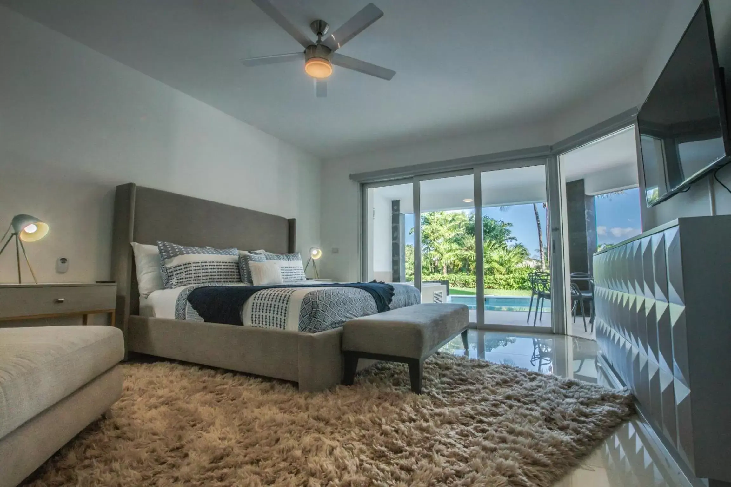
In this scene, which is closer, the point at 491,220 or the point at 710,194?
the point at 710,194

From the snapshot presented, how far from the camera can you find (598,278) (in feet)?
9.12

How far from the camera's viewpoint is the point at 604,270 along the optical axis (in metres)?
2.50

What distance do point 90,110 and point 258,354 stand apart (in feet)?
7.90

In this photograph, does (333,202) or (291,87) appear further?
(333,202)

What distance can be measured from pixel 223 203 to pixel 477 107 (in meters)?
2.97

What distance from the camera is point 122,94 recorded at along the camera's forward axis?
302cm

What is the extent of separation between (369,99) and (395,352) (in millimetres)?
2708

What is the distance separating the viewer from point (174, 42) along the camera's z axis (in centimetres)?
274

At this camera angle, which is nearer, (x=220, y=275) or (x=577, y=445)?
(x=577, y=445)

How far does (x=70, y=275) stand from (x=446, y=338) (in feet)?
9.21

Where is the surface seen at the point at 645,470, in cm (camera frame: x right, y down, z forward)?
(101, 82, 127)

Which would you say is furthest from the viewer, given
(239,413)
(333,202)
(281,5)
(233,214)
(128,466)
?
(333,202)

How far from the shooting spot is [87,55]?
2803 mm

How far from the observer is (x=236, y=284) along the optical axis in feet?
10.3

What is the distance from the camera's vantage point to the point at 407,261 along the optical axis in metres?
5.14

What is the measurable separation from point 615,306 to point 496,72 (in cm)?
220

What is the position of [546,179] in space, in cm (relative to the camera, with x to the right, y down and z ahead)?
(216, -76, 421)

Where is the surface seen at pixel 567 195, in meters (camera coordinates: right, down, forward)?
(2.42, -0.57, 4.22)

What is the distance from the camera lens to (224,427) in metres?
1.50

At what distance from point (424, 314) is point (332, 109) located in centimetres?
262

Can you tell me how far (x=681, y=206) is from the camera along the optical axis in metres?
2.27

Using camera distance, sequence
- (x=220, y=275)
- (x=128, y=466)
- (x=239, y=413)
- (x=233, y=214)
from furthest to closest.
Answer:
(x=233, y=214) → (x=220, y=275) → (x=239, y=413) → (x=128, y=466)
